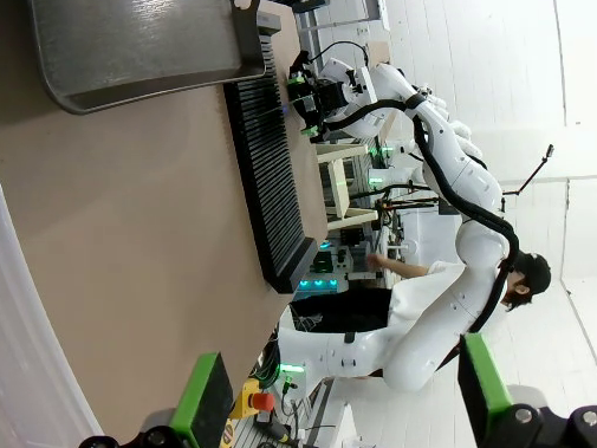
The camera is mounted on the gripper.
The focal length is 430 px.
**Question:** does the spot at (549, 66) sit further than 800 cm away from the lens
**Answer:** no

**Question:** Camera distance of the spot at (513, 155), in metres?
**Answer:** Around 4.022 m.

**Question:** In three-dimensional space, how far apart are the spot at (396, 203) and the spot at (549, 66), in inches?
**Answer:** approx 100.5 in

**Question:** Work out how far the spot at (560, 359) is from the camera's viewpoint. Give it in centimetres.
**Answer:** Depth: 325.8 cm.

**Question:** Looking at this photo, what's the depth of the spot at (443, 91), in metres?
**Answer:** Roughly 4.002 m.

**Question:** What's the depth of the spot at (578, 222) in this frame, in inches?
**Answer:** It's roughly 159.9 in from the lens.

